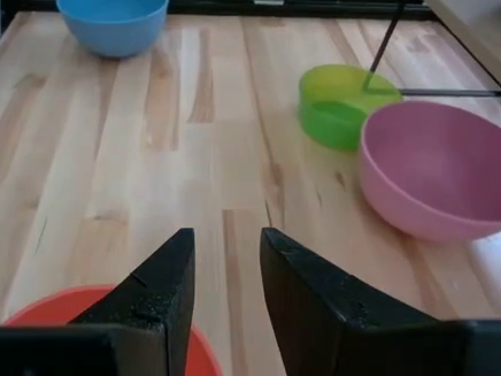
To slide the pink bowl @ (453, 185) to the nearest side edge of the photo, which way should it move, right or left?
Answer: right
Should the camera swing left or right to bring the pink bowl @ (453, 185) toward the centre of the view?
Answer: right
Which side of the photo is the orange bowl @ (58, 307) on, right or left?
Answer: left
